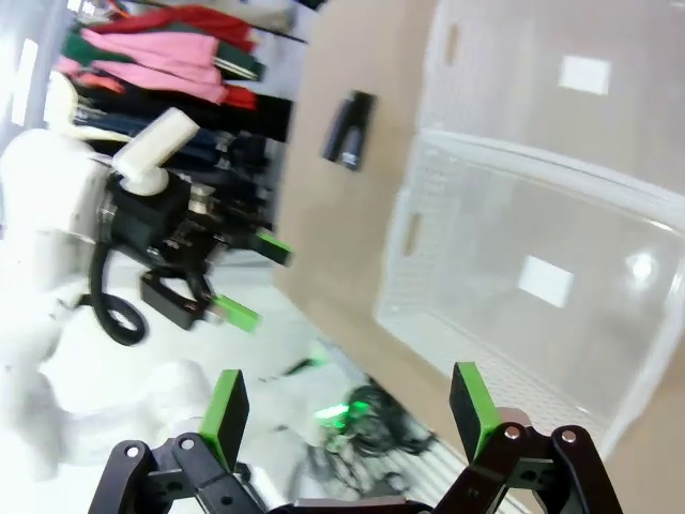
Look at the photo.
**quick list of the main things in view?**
robot arm, grippers, clear bin, small black object, clothes, cables

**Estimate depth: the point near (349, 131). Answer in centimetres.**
54.9

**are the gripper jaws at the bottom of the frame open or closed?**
open

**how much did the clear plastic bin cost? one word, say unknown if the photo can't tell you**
unknown

